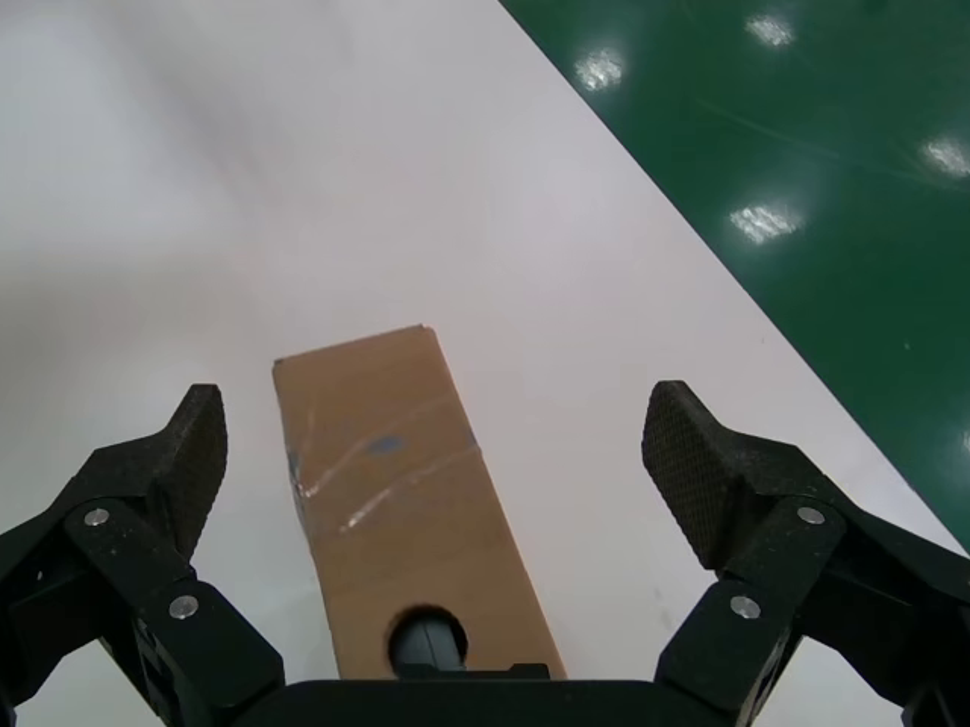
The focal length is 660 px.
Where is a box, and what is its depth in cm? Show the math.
Location: (413, 546)
Edges: (310, 546), (497, 499)
Size in the image = √((497 - 310)² + (546 - 499)²) = 193 px
Physical size ≈ 4.9 cm
Distance = focal length × physical size / size in the image = 660 × 4.9 / 193 = 16.8 cm
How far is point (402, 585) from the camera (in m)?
0.16
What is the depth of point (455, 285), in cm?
51.5
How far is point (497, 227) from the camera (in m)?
0.54
